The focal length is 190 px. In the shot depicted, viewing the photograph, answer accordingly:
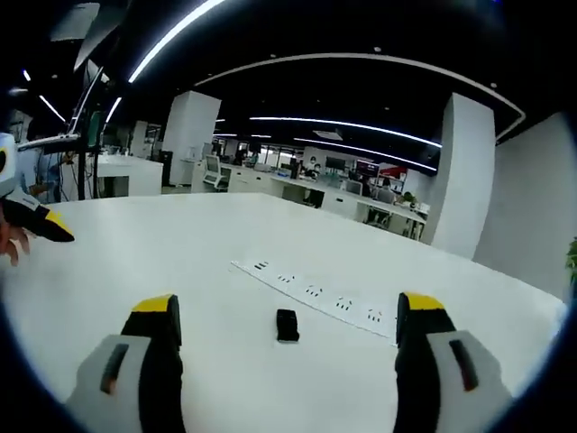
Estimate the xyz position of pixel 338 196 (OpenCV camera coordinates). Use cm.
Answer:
(57.7, -20.9, 209.3)

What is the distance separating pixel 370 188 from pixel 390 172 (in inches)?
54.91

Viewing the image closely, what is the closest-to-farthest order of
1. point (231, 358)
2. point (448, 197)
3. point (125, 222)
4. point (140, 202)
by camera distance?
point (231, 358), point (125, 222), point (140, 202), point (448, 197)

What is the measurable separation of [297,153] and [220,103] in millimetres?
2601

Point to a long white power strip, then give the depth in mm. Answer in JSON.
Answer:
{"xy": [315, 293], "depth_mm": 226}

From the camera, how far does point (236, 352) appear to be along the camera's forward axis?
0.391 feet

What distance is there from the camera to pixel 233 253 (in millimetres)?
285

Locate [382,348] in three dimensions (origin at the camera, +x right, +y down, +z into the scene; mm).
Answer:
(96, 135, 138)

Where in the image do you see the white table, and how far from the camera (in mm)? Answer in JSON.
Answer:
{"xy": [180, 262], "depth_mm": 223}

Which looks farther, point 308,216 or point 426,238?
point 426,238

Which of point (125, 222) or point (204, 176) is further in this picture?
point (204, 176)

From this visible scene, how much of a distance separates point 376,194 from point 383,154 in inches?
65.60

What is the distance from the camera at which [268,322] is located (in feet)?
0.533

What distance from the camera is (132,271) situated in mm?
166

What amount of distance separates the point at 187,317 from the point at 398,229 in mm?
4528

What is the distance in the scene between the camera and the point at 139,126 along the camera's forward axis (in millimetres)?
3761

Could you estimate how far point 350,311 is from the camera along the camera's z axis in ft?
0.645

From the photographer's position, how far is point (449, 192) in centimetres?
161.3

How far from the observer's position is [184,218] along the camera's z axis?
379 mm
